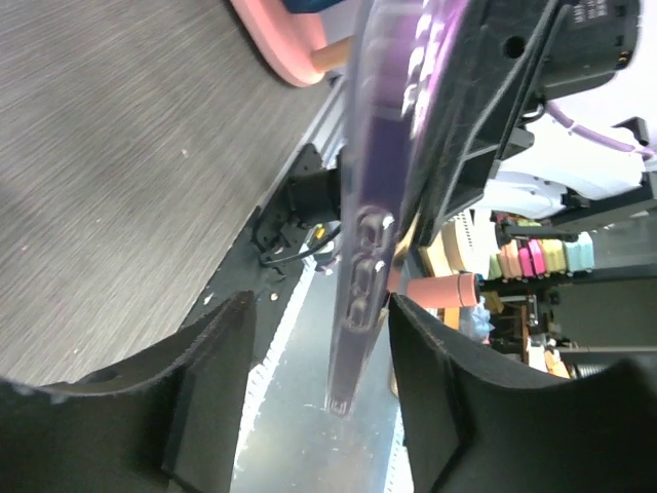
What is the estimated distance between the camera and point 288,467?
43.9cm

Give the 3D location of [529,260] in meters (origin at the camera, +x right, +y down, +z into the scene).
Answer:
(2.167, 0.125, 4.353)

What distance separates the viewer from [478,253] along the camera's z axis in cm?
103.6

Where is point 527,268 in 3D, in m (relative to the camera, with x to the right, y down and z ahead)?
(2.162, 0.216, 4.388)

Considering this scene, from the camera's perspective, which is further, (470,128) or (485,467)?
(470,128)

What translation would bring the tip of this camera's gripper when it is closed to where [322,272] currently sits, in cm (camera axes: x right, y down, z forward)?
(-0.6, 1.5, 40.8)

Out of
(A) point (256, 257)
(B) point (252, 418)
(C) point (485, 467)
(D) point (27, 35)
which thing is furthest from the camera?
(A) point (256, 257)

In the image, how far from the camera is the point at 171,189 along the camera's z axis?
1.167 feet

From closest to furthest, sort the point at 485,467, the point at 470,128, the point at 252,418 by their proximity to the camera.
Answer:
the point at 485,467 < the point at 470,128 < the point at 252,418

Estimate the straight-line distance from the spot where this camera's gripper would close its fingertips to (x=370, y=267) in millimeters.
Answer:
69

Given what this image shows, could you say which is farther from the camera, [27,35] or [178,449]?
[27,35]

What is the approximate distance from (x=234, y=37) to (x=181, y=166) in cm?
19.5

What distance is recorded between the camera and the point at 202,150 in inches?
15.52

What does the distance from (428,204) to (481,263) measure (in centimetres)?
99.2

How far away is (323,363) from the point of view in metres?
0.53

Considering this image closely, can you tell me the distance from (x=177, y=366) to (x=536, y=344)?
10.254ft

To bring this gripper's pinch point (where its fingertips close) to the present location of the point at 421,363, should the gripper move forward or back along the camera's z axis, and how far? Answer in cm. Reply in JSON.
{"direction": "back", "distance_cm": 6.1}

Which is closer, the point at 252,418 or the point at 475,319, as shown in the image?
the point at 252,418

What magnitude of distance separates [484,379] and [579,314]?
4.76 m

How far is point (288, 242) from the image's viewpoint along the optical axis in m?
0.48

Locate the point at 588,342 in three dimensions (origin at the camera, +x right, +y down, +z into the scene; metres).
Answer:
(2.500, 0.904, 3.848)

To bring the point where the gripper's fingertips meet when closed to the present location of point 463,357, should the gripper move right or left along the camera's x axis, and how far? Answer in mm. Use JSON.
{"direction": "right", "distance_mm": 31}

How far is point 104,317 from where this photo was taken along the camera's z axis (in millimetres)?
288

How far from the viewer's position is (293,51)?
51.7cm

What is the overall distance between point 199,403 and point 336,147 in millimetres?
608

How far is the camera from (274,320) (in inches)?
17.74

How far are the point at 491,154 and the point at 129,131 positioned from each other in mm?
282
